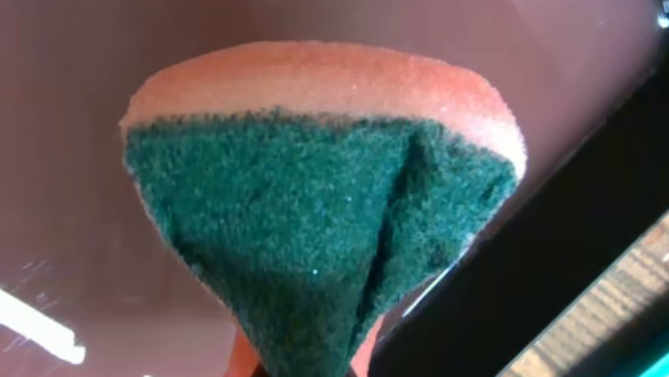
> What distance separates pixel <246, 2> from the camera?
Roughly 5.4 inches.
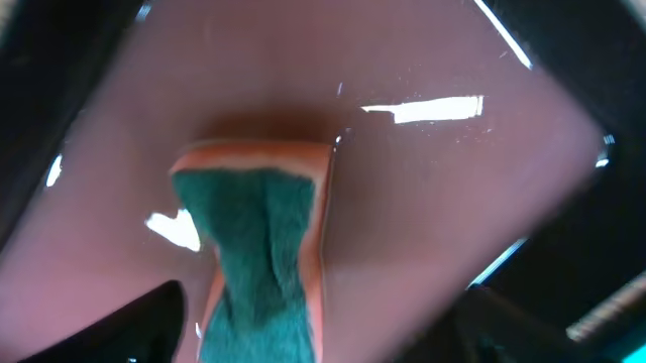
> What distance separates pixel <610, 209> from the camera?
Roughly 4.9 inches.
